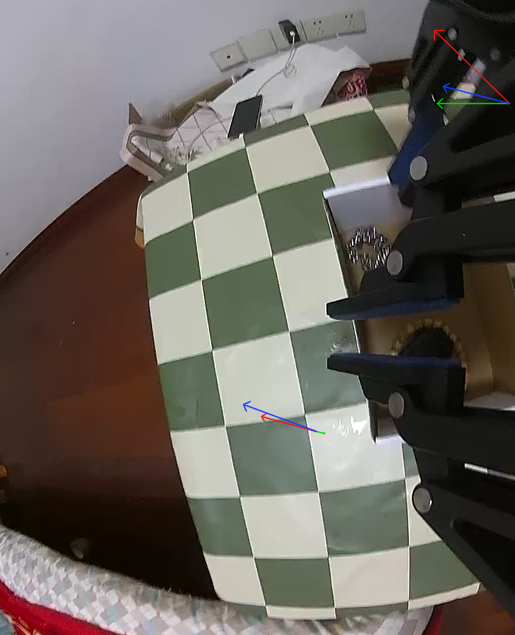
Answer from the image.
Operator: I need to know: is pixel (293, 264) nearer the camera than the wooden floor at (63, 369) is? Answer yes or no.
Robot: yes
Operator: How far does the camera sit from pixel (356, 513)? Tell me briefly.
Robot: Maybe 9.0 inches.
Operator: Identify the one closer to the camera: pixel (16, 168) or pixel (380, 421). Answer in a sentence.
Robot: I'd say pixel (380, 421).
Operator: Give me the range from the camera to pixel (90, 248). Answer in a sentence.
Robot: Its depth is about 42.4 inches.
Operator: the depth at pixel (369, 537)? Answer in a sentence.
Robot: I'd estimate 8.7 inches.
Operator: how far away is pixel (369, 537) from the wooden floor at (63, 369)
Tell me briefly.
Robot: Around 46.8 inches.
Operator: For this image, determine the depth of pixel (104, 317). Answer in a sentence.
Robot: Pixel (104, 317) sits about 38.6 inches away.
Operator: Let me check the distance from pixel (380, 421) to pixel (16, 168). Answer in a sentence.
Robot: I'd say 47.7 inches.
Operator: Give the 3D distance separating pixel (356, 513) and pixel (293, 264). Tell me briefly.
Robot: approx 9.5 inches
